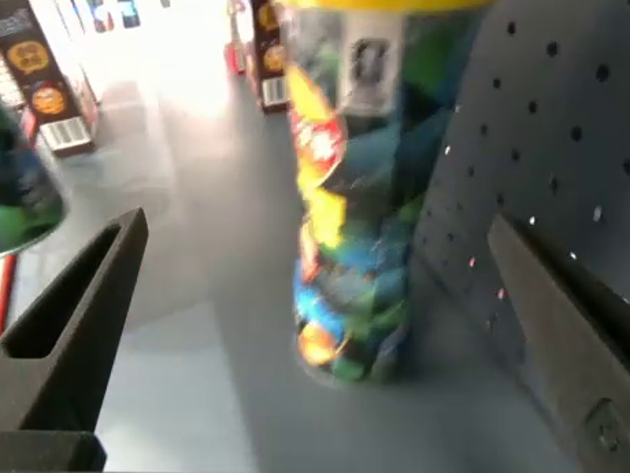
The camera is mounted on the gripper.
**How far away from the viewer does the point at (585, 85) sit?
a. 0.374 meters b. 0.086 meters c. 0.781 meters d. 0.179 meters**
d.

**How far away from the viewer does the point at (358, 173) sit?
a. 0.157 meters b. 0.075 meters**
a.

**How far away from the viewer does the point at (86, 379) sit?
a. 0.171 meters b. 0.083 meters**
b.

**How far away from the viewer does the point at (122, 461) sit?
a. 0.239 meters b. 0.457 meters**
a.

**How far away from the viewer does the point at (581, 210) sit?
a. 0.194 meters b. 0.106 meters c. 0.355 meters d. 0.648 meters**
a.

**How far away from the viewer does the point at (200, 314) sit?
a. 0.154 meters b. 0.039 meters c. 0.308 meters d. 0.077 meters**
c.

